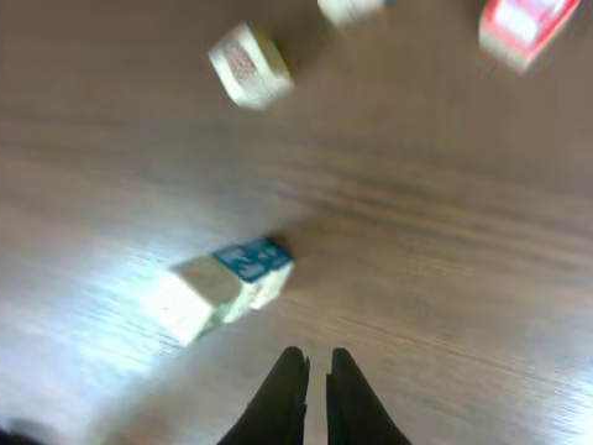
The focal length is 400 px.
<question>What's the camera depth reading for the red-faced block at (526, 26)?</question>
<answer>17.1 centimeters</answer>
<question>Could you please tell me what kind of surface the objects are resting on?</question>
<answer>They are resting on a brown surface that looks like wood grain.</answer>
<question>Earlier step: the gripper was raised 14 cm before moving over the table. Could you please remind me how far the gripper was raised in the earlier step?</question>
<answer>14 cm</answer>
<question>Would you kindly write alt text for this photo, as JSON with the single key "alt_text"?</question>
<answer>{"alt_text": "A blurry view from above of a few small box-like objects scattered on a brown wood-grain surface, with dark gripper tips at the bottom edge."}</answer>
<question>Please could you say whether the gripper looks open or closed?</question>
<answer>Nearly closed, with a narrow gap</answer>
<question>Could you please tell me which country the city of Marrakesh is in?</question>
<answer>Marrakesh is in Morocco.</answer>
